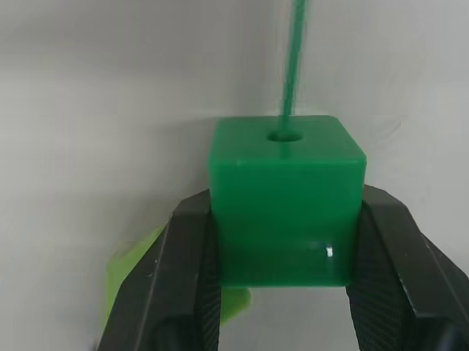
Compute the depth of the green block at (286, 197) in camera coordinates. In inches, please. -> 2.8 in
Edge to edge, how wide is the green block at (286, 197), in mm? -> 28 mm
